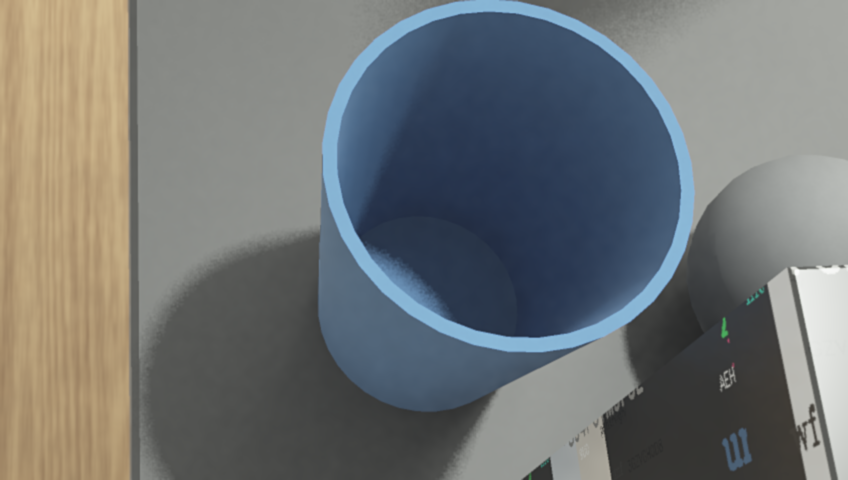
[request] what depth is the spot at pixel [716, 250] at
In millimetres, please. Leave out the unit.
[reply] 380
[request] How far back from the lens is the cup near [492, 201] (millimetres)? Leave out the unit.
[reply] 394
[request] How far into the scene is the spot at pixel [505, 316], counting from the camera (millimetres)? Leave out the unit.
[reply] 402
